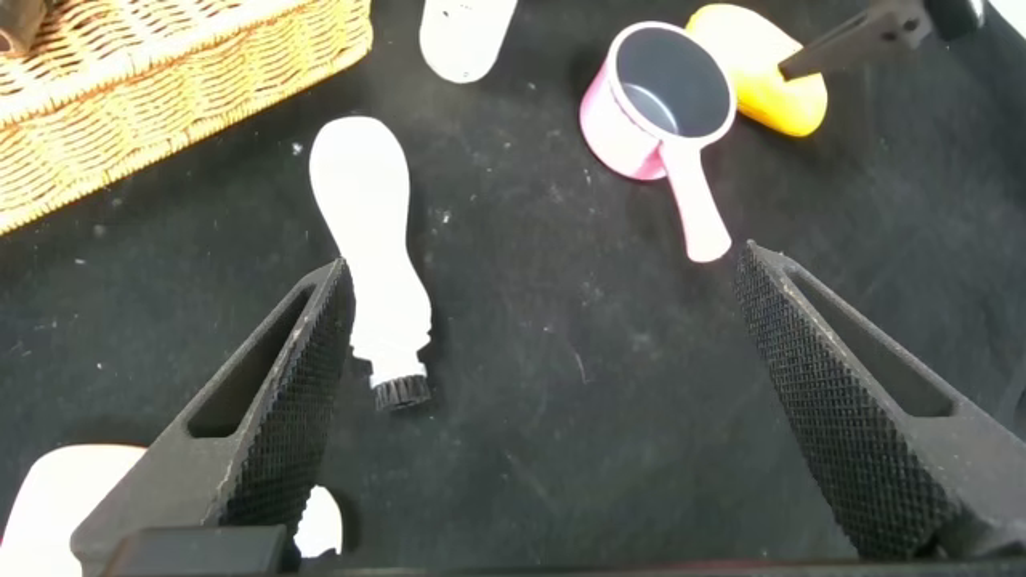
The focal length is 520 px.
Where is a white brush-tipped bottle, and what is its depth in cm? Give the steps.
Location: (358, 159)
Opposite edges: (346, 117), (410, 404)
Size in the image = √((410 − 346)² + (404 − 117)²) = 294 px
Actual size ≈ 14.7 cm
Distance = focal length × actual size / size in the image = 520 × 14.7 / 294 = 26.0 cm
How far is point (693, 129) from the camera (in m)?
0.336
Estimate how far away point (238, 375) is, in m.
0.082
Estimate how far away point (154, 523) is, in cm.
6.1
